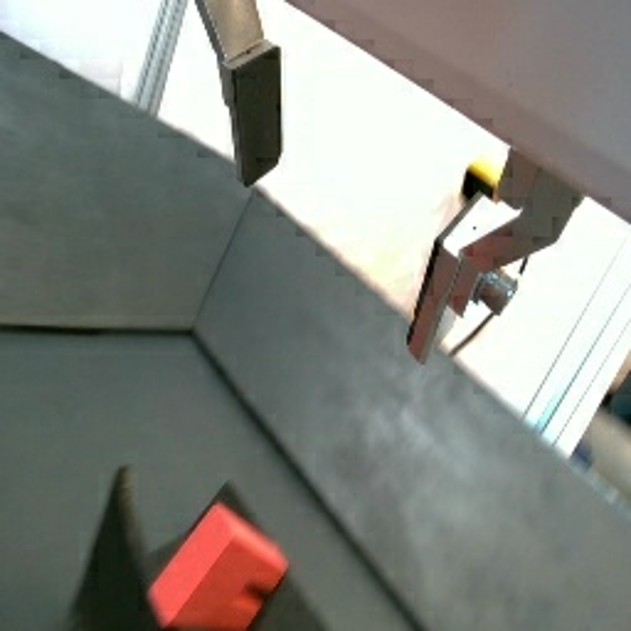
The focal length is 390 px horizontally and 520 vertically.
How much distance separates the camera from the surface at (x=494, y=395)?
From the viewpoint of this photo, the surface at (x=494, y=395) is 17.1 inches away.

From this vantage point, how far off is the surface at (x=252, y=331)?
Looking through the camera, the surface at (x=252, y=331) is about 19.2 inches away.

Where along the depth axis is the surface at (x=314, y=351), counting from the camera?
The depth of the surface at (x=314, y=351) is 18.5 inches.

So which is further, the surface at (x=183, y=213) or the surface at (x=43, y=548)?
Of the surface at (x=183, y=213) and the surface at (x=43, y=548), the camera is farther from the surface at (x=183, y=213).

what depth is the surface at (x=205, y=358) at
The surface at (x=205, y=358) has a depth from the camera of 18.9 inches.

